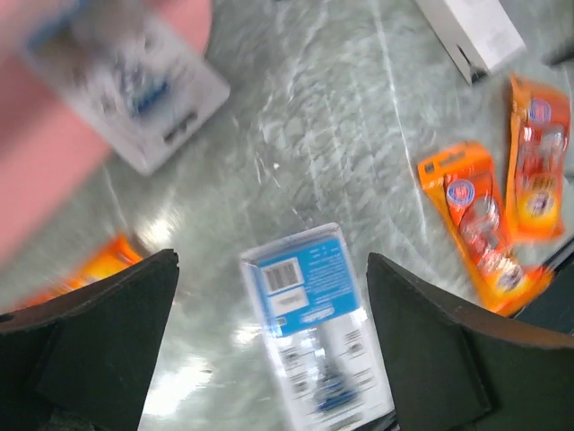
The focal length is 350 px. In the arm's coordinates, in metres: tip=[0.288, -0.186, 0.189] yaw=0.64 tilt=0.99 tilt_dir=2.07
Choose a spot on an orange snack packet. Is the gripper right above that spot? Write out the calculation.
Orange snack packet: at (457, 177)
Where the gripper would land: (239, 253)
Gap right in the picture ≈ 0.215 m
Gap up in the picture ≈ 0.079 m
Picture right, in the arm's axes = (cos(yaw), sin(yaw)) = (cos(0.64), sin(0.64)) = (0.802, 0.597)
Picture up, in the arm's axes = (-sin(yaw), cos(yaw)) = (-0.597, 0.802)
Move = gap right * picture right + gap up * picture up = 0.215 * (0.802, 0.597) + 0.079 * (-0.597, 0.802) = (0.125, 0.192) m
Target = tip + move = (0.288, -0.186) + (0.125, 0.192) = (0.413, 0.006) m
Distance to move = sqrt(0.125^2 + 0.192^2) = 0.229 m
Lined up (within 0.02 m)? 0.229 >= 0.02, so no
